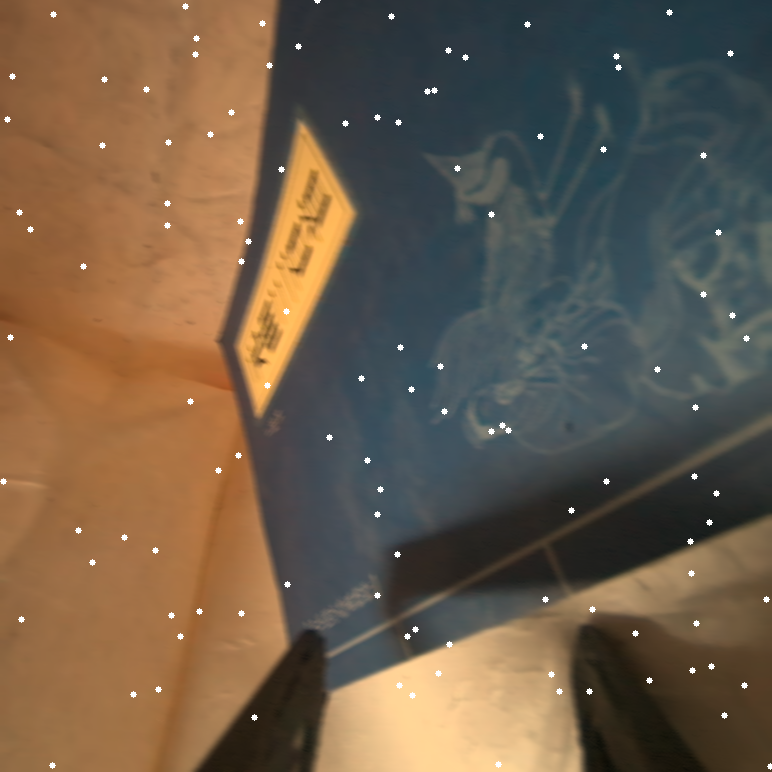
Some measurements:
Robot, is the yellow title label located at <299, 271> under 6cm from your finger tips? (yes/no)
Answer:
no
